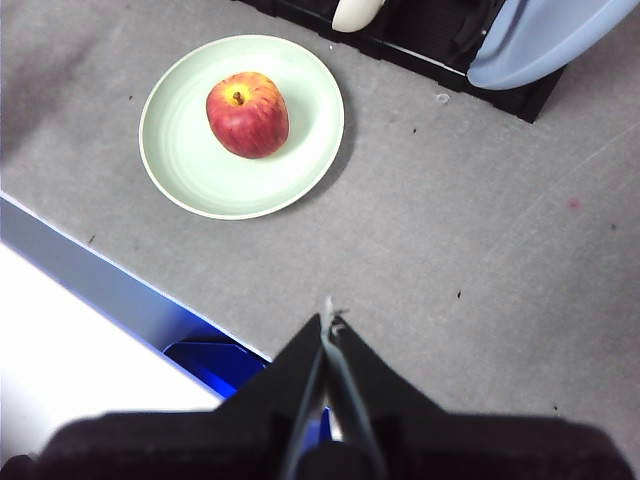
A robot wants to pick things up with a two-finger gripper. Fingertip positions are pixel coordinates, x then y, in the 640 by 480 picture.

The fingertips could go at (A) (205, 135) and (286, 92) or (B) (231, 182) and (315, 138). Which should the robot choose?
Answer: A

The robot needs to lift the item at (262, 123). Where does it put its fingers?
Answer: [[203, 138], [294, 98]]

